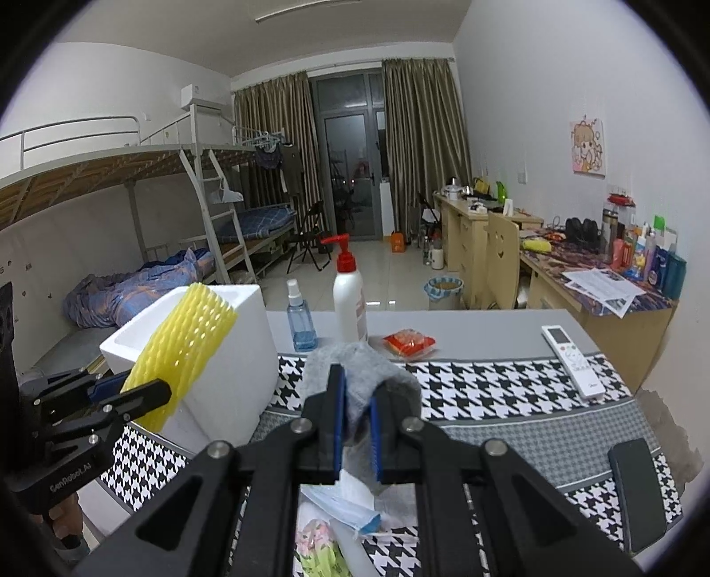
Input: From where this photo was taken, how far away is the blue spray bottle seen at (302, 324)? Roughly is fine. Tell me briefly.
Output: Somewhere near 0.46 meters.
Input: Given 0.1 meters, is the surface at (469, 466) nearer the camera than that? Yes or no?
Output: Yes
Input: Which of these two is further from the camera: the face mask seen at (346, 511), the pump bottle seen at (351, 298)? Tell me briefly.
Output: The pump bottle is the farther one.
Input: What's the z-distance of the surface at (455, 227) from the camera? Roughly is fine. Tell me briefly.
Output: Roughly 2.45 meters from the viewpoint.
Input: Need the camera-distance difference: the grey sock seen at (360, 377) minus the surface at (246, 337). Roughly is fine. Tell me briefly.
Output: Approximately -0.20 meters.
